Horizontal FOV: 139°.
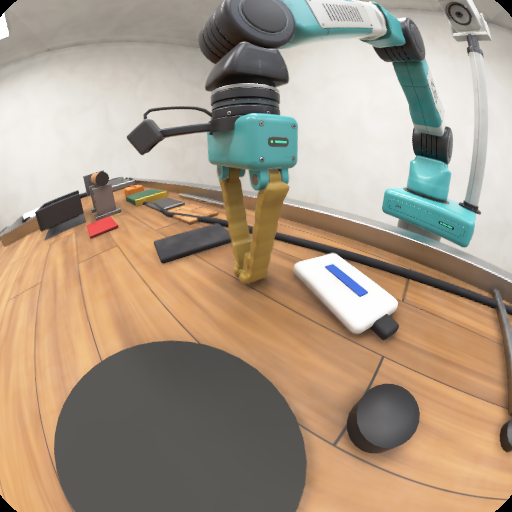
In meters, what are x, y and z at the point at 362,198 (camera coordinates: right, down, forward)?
(1.214, -0.655, 2.137)

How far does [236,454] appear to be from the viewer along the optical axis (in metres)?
0.085

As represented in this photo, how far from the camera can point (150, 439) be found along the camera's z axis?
8.7cm

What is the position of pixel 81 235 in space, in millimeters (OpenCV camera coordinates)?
(-461, -54, 422)

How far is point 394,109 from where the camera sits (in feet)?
4.723

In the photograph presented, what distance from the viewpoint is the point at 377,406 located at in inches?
3.50

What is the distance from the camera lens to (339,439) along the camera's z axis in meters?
0.093

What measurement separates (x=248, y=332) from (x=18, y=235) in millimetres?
1022

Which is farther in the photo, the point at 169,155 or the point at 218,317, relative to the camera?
the point at 169,155

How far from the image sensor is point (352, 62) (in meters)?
1.433

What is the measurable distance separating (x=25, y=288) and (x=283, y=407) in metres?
0.465

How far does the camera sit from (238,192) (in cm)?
23.2

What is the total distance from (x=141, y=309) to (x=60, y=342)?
113 mm

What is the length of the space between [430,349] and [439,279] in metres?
0.129

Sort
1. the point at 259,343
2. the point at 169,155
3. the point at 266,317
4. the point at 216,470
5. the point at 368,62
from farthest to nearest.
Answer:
the point at 169,155, the point at 368,62, the point at 266,317, the point at 259,343, the point at 216,470

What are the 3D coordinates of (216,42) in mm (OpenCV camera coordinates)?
(-35, -187, 115)

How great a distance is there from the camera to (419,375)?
121 millimetres

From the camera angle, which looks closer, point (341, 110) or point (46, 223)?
point (46, 223)

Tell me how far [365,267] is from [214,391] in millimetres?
246

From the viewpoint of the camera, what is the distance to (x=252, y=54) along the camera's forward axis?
0.111m

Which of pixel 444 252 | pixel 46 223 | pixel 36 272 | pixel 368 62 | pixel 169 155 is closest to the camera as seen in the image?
pixel 444 252

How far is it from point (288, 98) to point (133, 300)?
2.904 m

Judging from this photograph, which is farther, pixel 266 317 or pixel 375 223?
pixel 375 223
